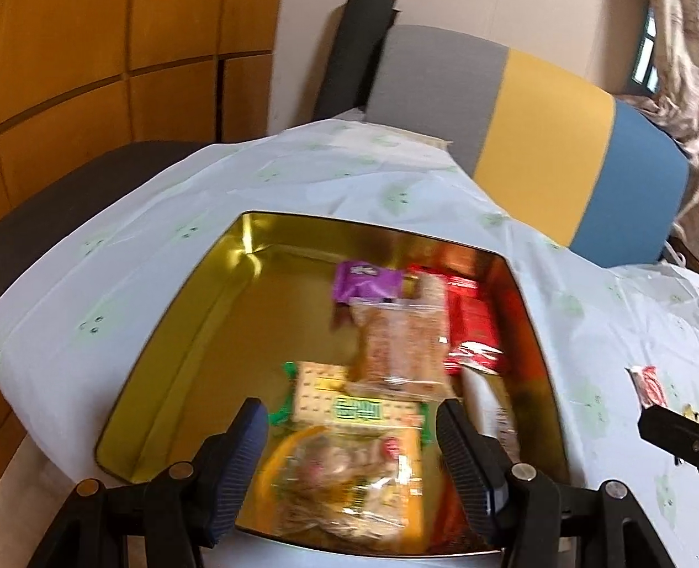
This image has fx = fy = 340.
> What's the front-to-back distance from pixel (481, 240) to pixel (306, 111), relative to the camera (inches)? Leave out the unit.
34.8
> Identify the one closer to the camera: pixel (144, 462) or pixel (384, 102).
pixel (144, 462)
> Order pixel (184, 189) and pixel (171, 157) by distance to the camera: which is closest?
pixel (184, 189)
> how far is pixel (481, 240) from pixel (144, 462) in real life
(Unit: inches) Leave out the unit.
17.4
